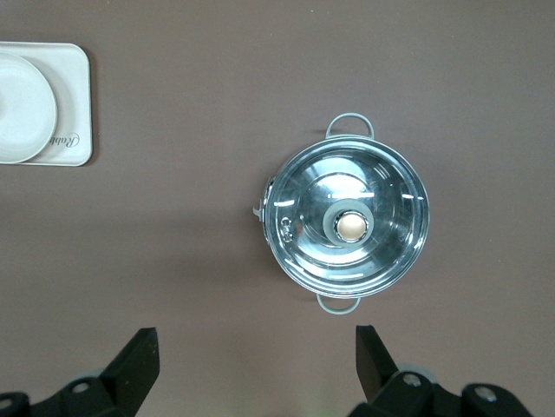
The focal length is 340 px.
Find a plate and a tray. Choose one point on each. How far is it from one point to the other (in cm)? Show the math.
Plate: pixel (28, 100), depth ≈ 62.6 cm
Tray: pixel (62, 62), depth ≈ 61.2 cm
Gap across the image ≈ 9.8 cm
Depth gap = 62.6 - 61.2 = 1.4 cm
Straight-line distance = √(gap across the image² + depth gap²) = √(9.8² + 1.4²) = 9.9 cm
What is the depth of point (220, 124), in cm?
61.6
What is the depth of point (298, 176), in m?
0.529
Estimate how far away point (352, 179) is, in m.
0.571
